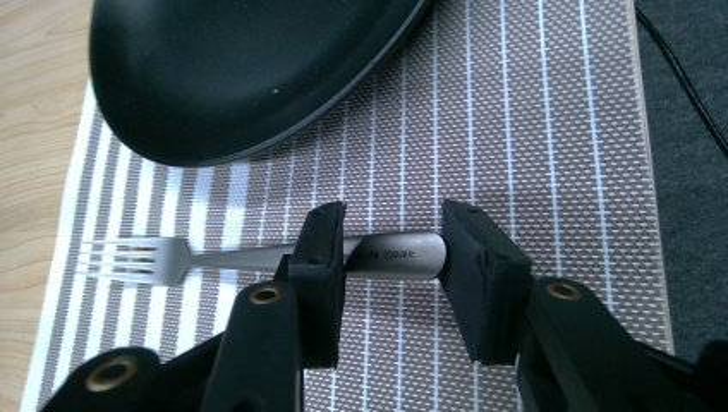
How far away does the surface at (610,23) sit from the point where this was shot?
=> around 12.3 cm
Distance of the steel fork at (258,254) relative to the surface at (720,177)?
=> around 78.4 cm
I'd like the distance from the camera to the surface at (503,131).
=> around 13.1 cm
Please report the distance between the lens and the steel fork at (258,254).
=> around 15.6 cm
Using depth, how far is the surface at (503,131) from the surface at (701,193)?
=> around 70.7 cm
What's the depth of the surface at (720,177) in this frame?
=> around 61.3 cm
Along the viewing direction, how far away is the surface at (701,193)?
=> around 61.7 cm
